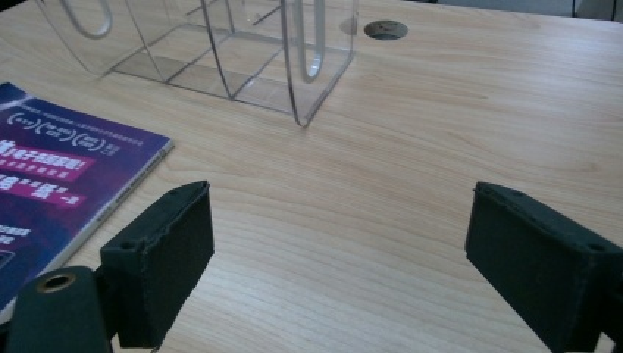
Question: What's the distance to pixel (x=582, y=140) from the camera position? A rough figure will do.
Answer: 24 cm

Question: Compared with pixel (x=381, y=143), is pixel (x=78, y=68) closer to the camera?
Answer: no

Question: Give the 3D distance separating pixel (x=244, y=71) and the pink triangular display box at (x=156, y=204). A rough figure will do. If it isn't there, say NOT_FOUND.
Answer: NOT_FOUND

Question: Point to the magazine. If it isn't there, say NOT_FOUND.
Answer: (x=59, y=169)

